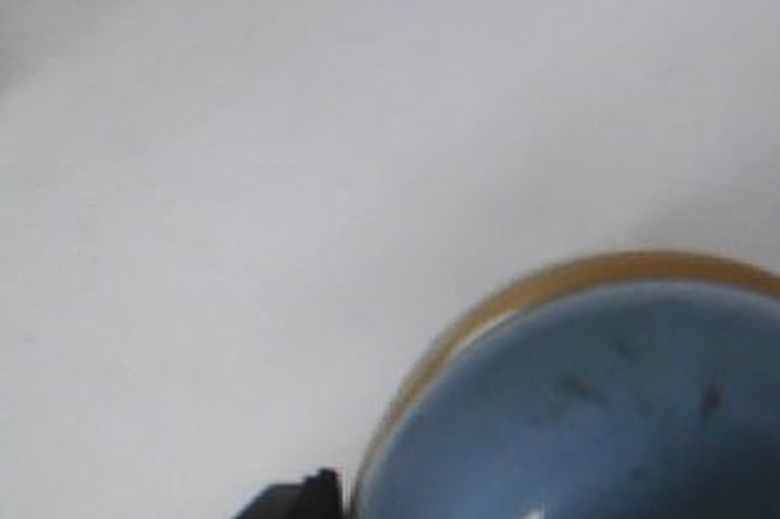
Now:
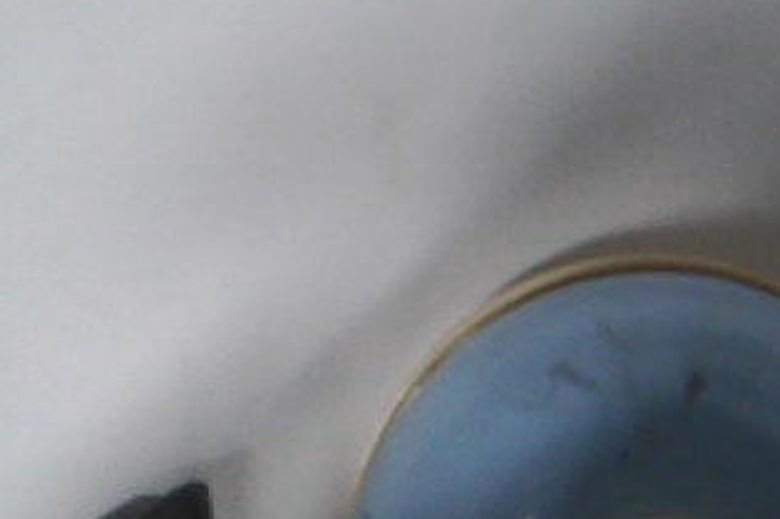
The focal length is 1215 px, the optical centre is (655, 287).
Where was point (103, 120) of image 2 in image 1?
[435, 228]
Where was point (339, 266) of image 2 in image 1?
hidden
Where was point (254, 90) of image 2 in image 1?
[527, 213]
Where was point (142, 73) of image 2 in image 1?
[461, 201]
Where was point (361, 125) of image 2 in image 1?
[590, 236]
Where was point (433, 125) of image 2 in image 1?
[634, 238]
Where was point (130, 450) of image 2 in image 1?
hidden
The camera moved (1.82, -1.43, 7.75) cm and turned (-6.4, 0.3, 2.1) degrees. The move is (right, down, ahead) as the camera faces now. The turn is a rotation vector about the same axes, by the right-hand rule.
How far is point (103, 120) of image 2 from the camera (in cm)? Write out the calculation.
Match in image 1: (435, 228)
Lens distortion: small
Corrected for the turn = (435, 228) rotated by (6.4, -0.3, -2.1) degrees = (421, 99)
Parallax in x = 421 - 103 = 318 px
Pixels from centre = 421 - 655 = -234 px
Depth = (focal length * move right - pixels from centre * move ahead) / parallax = (1215 * 1.82 - (-234) * 7.75) / 318 = (2211.3 - (-1813.5)) / 318 = 4024.8 / 318 = 12.7 cm
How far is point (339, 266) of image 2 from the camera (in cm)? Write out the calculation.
Match in image 1: hidden, so can't triangulate
Depth ≈ 13.0 cm
